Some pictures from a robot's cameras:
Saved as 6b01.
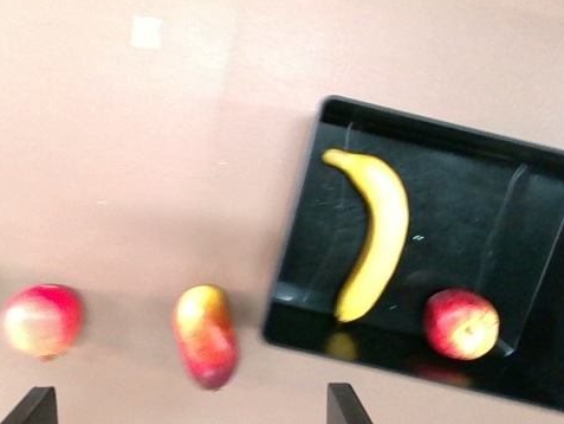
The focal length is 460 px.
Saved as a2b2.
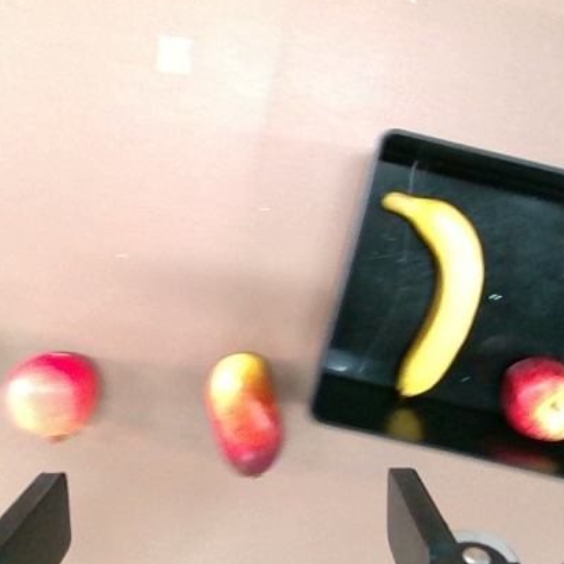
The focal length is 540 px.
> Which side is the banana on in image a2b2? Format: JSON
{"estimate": "right"}
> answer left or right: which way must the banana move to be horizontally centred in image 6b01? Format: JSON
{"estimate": "left"}
